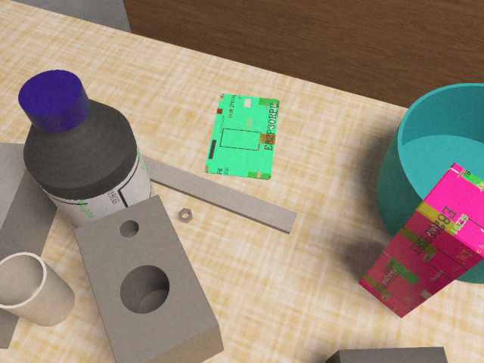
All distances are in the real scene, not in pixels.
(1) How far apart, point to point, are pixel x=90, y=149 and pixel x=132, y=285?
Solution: 3.0 inches
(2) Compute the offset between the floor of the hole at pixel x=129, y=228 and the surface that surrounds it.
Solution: 0.6 inches
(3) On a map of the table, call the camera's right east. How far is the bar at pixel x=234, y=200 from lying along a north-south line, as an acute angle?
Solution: 67°
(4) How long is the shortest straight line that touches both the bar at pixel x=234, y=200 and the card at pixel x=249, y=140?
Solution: 0.3 inches
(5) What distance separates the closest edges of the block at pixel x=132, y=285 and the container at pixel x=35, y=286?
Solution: 0.9 inches
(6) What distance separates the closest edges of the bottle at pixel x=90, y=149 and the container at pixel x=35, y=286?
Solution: 1.1 inches
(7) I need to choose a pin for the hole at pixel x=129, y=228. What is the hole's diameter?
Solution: 0.4 inches
